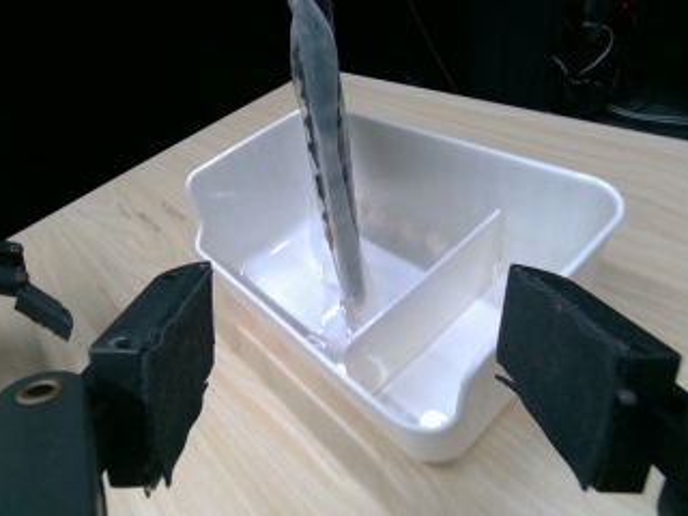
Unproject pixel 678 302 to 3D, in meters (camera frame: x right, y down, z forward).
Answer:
(0.191, 0.025, 0.280)

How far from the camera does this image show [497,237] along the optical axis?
0.282m

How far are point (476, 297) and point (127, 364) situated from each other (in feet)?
0.867

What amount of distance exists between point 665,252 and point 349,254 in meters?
0.217

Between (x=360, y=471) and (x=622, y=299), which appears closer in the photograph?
(x=360, y=471)

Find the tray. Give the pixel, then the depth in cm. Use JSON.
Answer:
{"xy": [545, 194], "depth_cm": 25.2}

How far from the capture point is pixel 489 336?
0.283 metres

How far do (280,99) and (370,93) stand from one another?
0.123m

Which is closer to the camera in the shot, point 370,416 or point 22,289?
point 370,416

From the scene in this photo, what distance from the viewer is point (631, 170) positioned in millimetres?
374

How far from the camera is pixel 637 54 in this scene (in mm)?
1578

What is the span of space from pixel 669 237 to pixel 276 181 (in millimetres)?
272

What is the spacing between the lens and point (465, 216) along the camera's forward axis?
0.989ft

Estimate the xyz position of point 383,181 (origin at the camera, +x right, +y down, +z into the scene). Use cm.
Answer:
(2.8, -5.6, 34.4)

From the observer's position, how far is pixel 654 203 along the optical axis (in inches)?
13.52

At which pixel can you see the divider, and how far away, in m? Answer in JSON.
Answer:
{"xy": [426, 302], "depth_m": 0.254}

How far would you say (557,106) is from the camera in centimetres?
146.6

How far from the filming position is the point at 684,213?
0.331 metres

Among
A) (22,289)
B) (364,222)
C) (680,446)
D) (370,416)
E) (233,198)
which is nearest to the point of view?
(680,446)
